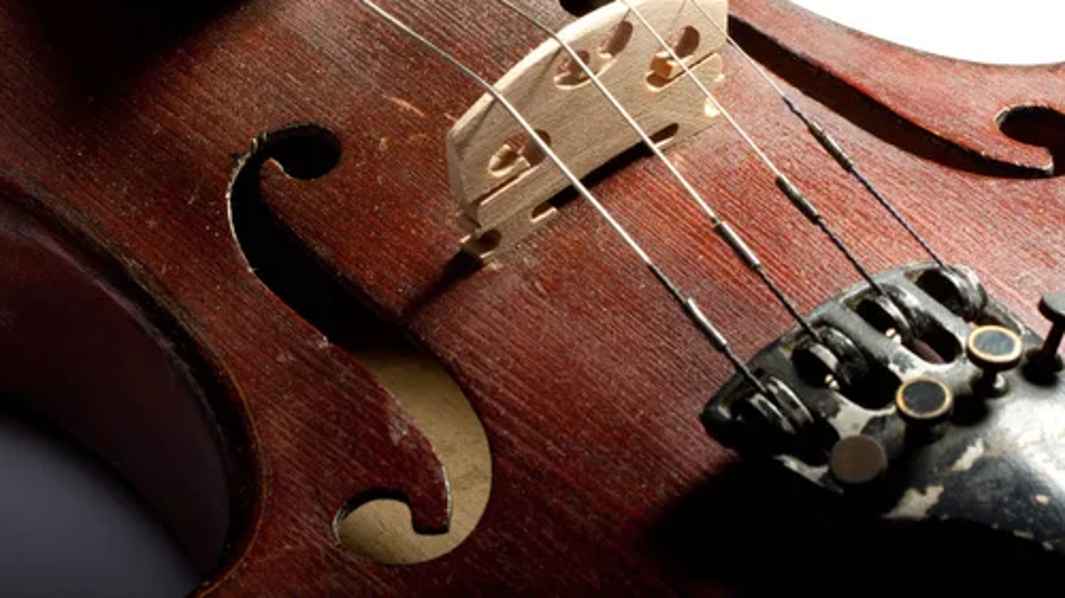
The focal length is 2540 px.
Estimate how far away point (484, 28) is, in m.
0.331
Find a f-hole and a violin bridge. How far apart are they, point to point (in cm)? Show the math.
F-hole: at (371, 347), depth: about 32.8 cm
Violin bridge: at (584, 111), depth: about 30.6 cm
Gap in the image plane: about 4.0 cm
Depth gap = 32.8 - 30.6 = 2.2 cm
Distance = sqrt(gap in the image plane^2 + depth gap^2) = sqrt(4.0^2 + 2.2^2) = 4.6 cm
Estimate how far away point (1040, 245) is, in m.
0.306
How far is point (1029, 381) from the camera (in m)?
0.273
